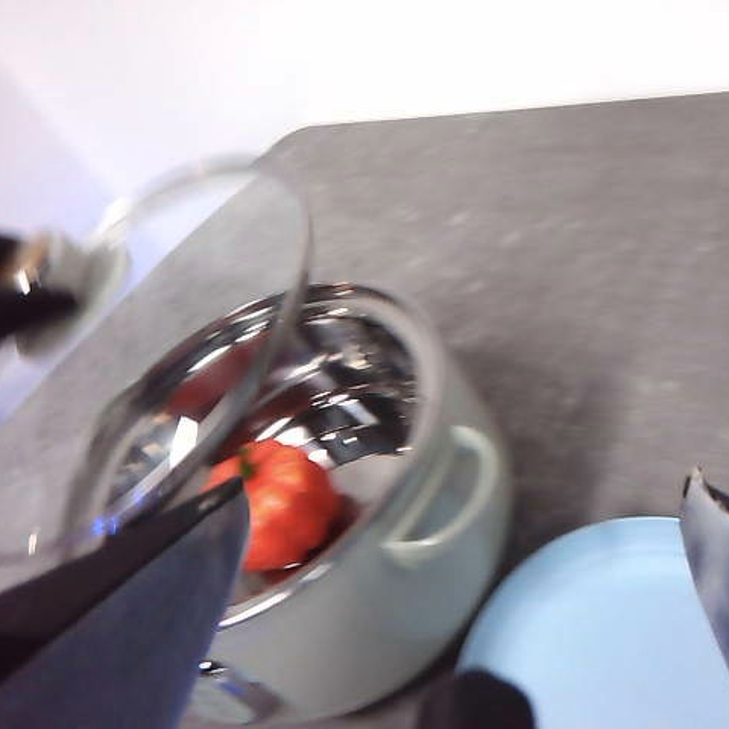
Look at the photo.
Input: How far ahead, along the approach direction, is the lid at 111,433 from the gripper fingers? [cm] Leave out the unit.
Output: 28.7
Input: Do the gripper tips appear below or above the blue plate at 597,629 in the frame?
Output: Above
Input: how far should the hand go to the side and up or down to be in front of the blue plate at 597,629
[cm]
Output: right: 7.2; down: 19.9
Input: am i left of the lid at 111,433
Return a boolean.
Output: False
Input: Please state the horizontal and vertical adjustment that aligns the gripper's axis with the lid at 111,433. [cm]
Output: left: 23.0; down: 13.3
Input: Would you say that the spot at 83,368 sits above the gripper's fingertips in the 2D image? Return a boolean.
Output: True
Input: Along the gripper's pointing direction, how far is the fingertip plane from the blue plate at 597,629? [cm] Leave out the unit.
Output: 18.1
